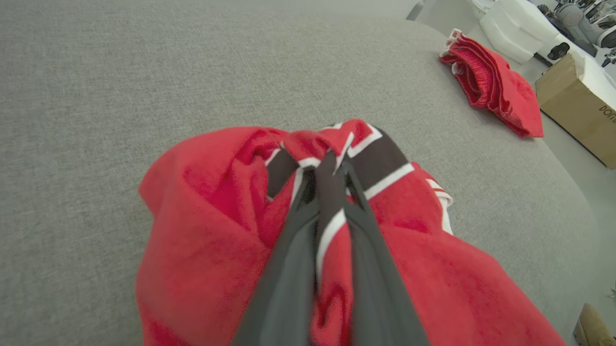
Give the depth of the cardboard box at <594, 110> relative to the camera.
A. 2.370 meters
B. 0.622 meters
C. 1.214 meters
C. 1.214 meters
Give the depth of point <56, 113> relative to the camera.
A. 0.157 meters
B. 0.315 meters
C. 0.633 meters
A. 0.157 meters
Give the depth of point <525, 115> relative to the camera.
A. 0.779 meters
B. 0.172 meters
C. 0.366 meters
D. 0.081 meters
C. 0.366 meters
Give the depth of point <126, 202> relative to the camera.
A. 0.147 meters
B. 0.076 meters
A. 0.147 meters
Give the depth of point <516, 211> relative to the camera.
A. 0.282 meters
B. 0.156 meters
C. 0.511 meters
A. 0.282 meters
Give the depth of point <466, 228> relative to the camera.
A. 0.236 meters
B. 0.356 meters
A. 0.236 meters
